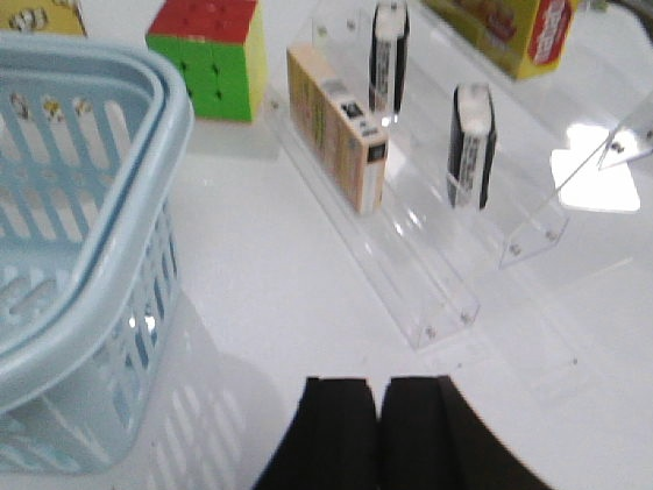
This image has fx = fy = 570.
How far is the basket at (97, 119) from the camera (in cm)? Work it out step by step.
True size ≈ 24.9 cm
Opposite edges: (96, 42), (96, 470)
Size in the image = 470 - 42 = 428 px
Distance = focal length × true size / size in the image = 570 × 24.9 / 428 = 33.2 cm
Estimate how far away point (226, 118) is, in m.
0.576
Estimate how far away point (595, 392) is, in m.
0.420
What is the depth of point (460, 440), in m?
0.091
